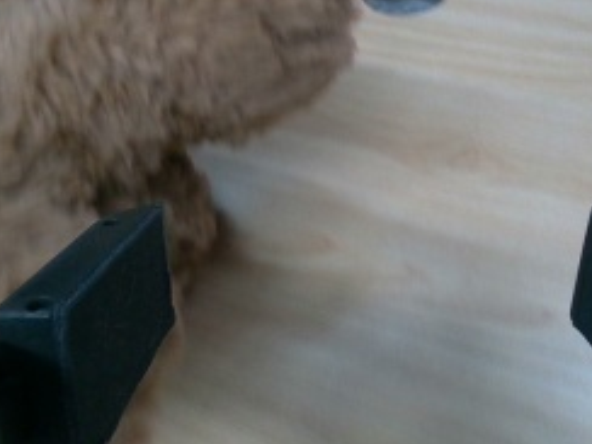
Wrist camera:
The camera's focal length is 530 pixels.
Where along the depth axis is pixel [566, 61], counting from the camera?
243mm
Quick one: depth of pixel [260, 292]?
206mm
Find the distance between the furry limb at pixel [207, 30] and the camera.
147mm
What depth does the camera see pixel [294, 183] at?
231mm
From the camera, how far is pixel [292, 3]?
144mm
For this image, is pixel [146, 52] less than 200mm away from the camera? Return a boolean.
True
